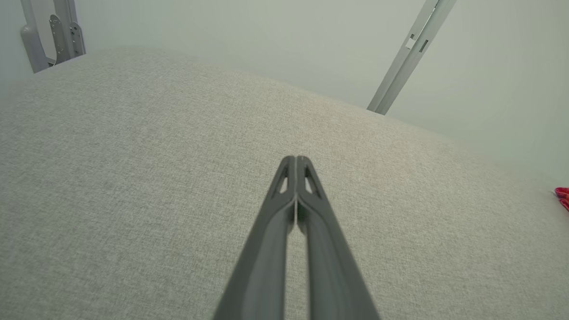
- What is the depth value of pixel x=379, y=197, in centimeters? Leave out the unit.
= 26.0
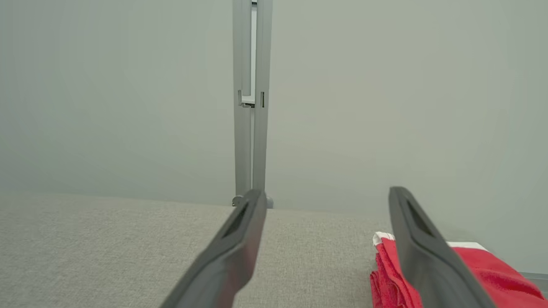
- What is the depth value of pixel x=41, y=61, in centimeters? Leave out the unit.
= 75.3
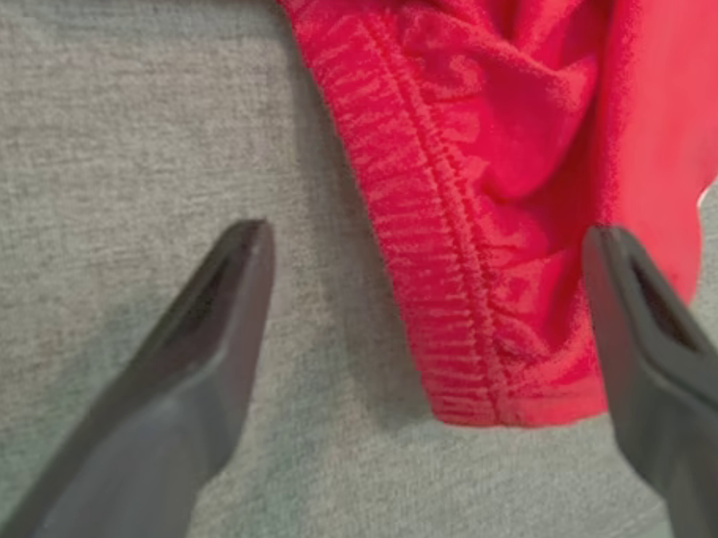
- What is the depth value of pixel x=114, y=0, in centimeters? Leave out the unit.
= 13.1
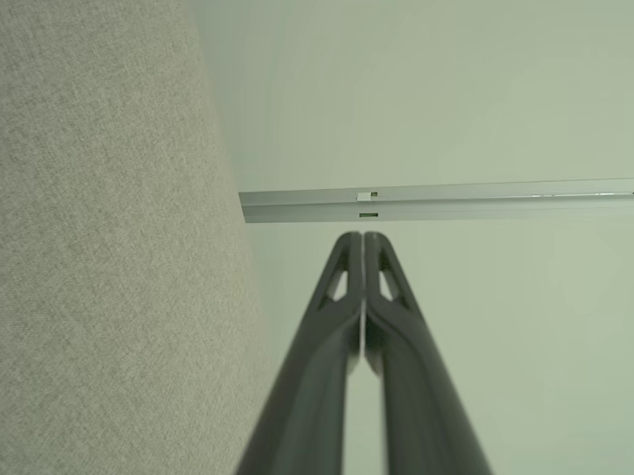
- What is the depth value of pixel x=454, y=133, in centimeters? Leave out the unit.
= 68.0
